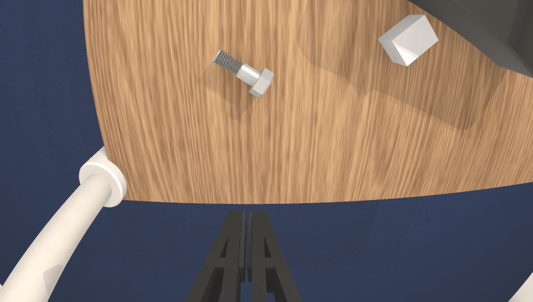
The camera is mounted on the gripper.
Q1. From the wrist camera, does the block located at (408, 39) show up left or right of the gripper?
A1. Right

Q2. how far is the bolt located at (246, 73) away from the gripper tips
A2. Around 24.0 cm

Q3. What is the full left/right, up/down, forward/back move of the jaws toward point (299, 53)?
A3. Right 5.6 cm, up 2.7 cm and forward 26.3 cm

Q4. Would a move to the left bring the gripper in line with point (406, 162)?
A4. No

